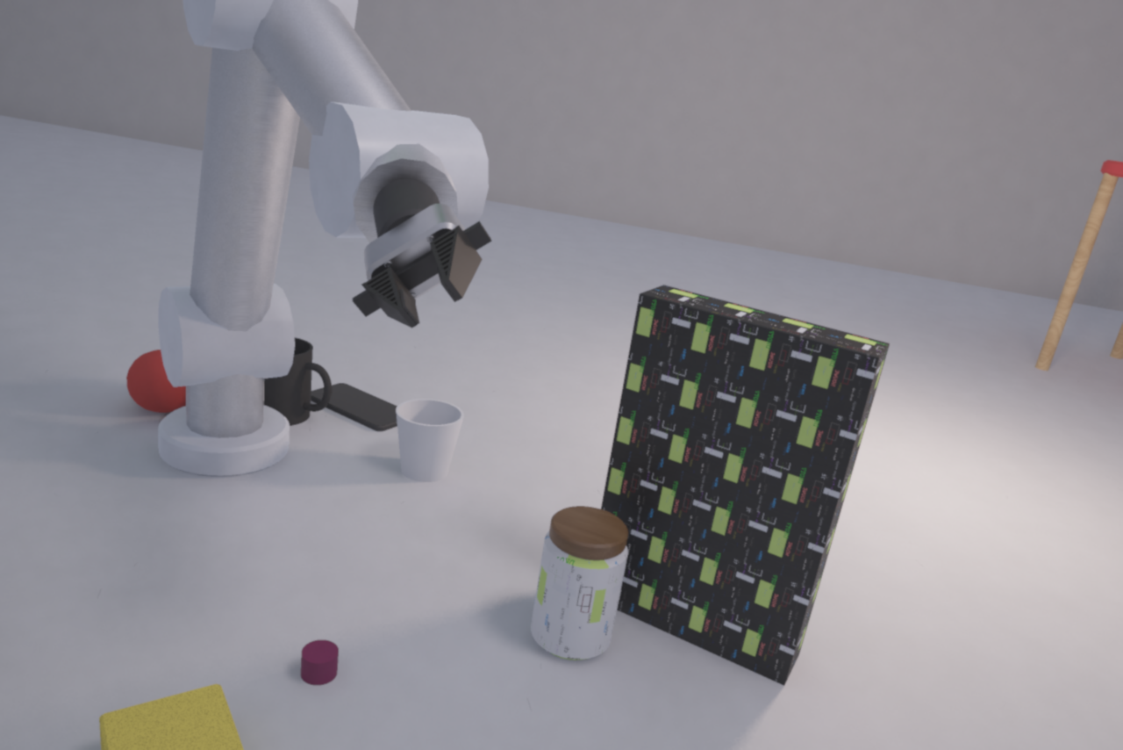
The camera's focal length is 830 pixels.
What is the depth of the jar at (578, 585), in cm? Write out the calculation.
Real size ≈ 12.8 cm
Opposite edges: (567, 659), (592, 506)
Size in the image = √((592 - 567)² + (659 - 506)²) = 155 px
Distance from the camera = focal length · real size / size in the image = 830 · 12.8 / 155 = 68.5 cm
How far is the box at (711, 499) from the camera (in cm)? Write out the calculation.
Real size ≈ 30.4 cm
Opposite edges: (672, 634), (766, 311)
Size in the image = √((766 - 672)² + (634 - 311)²) = 336 px
Distance from the camera = focal length · real size / size in the image = 830 · 30.4 / 336 = 75.1 cm
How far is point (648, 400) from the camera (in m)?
0.707
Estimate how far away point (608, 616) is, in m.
0.691
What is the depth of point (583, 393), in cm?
129.9
